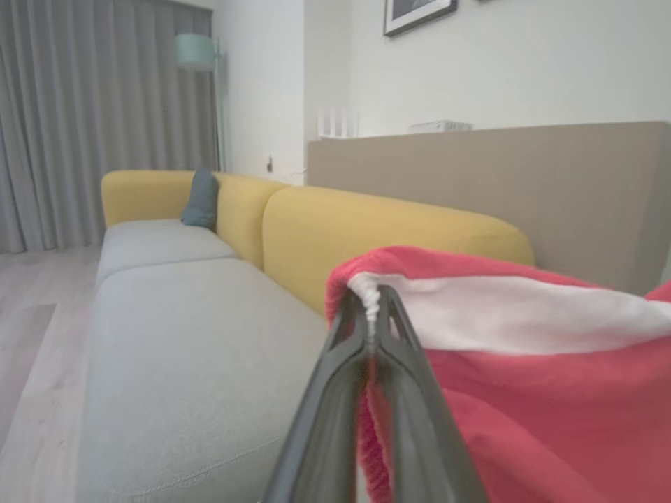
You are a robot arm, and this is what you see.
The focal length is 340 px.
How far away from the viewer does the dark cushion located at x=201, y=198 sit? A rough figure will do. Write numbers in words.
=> two thousand two hundred eighty-two millimetres
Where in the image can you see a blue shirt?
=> not in view
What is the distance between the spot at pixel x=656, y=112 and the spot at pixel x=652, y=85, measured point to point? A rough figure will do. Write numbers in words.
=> seventy-one millimetres
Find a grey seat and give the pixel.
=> x=187, y=334
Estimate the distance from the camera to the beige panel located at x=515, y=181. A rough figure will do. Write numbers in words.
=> eight hundred thirty-seven millimetres
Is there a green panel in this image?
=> no
